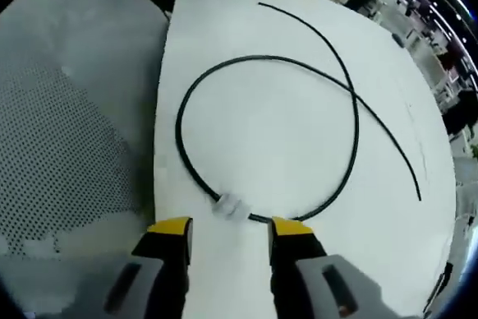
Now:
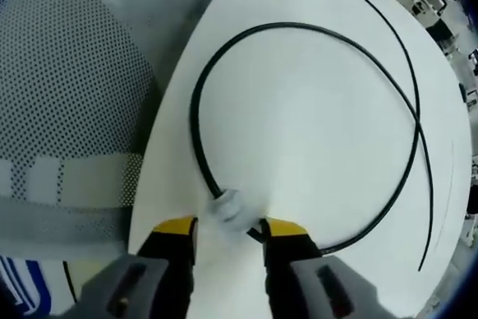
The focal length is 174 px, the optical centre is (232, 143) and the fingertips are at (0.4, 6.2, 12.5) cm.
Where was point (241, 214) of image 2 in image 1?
[236, 206]
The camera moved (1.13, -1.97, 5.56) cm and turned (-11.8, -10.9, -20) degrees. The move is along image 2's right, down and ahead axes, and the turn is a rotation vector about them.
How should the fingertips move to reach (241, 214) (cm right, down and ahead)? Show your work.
Same point in image 1: (236, 206)
Lens distortion: small
Corrected for the turn = (236, 206) rotated by (11.8, 10.9, 20) degrees = (253, 172)
Parallax in y = 172 - 214 = -42 px
Pixels from centre = 172 - 143 = 29 px
Depth = (focal length * move down - pixels from centre * move ahead) / parallax = (174 * (-1.97) - 29 * 5.56) / (-42) = (-342.78 - 161.24) / (-42) = -504.02 / (-42) = 12.0 cm
Right of the camera ~ 0.7 cm
Down from the camera ~ 5.2 cm
Offset = (right, down, depth) - fingertips = (0.7, 5.2, 12.0) - (0.4, 6.2, 12.5) = (0.3, -1.0, -0.5) cm
Would the fingertips close on that exact spot? yes
